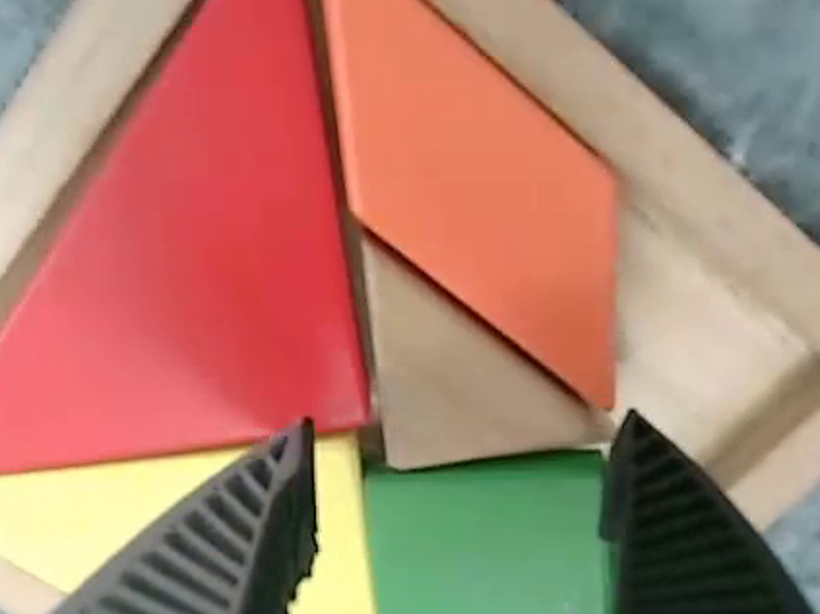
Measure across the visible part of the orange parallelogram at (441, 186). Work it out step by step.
Actual size ≈ 2.4 cm
Edge pixels: (388, 246), (525, 93)
Size in the image = √((525 − 388)² + (246 − 93)²) = 205 px
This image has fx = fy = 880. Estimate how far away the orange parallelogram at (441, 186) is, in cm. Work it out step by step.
Distance = focal length × actual size / size in the image = 880 × 2.4 / 205 = 10.3 cm
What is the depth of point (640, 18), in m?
0.098
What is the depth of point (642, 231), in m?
0.112
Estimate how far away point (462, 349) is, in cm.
11.3
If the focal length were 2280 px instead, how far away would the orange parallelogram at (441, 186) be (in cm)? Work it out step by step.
Distance = focal length × actual size / size in the image = 2280 × 2.4 / 205 = 26.7 cm
